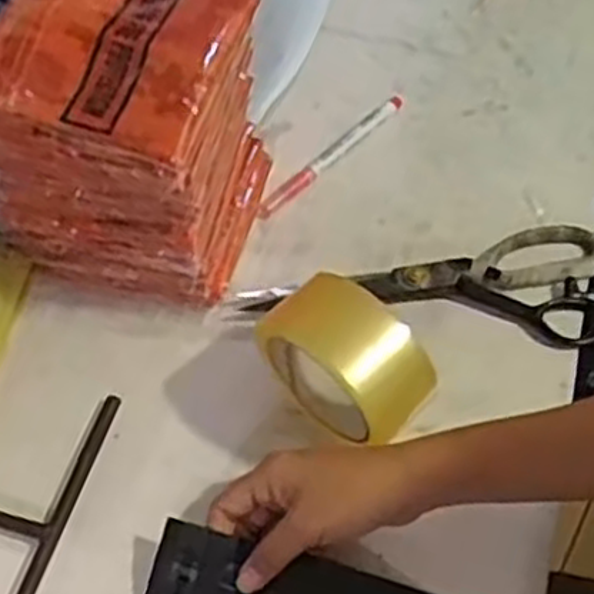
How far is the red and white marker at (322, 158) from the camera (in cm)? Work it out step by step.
Edge pixels: (257, 216), (402, 98)
True size parallel to the image plane ~ 13.5 cm
Apparent size = sqrt((402 - 257)**2 + (216 - 98)**2) = 187 px
Focal length ~ 950 px
Depth = focal length * true size / apparent size = 950 * 13.5 / 187 = 68.6 cm
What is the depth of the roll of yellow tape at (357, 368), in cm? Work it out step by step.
Edge pixels: (278, 303), (409, 422)
True size parallel to the image plane ~ 10.5 cm
Apparent size = sqrt((409 - 278)**2 + (422 - 303)**2) = 177 px
Depth = focal length * true size / apparent size = 950 * 10.5 / 177 = 56.4 cm
